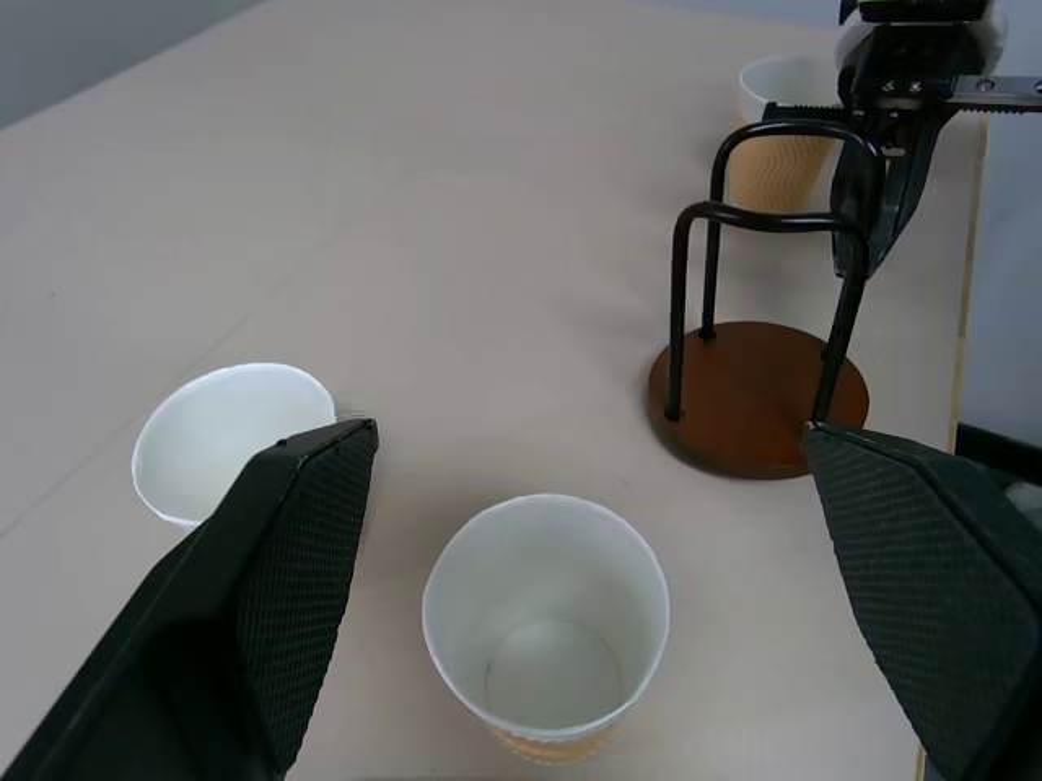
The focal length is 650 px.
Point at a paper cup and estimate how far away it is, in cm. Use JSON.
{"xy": [236, 410], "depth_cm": 27.1}
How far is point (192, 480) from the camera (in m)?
0.258
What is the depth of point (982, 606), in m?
0.064
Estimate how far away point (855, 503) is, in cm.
8.8
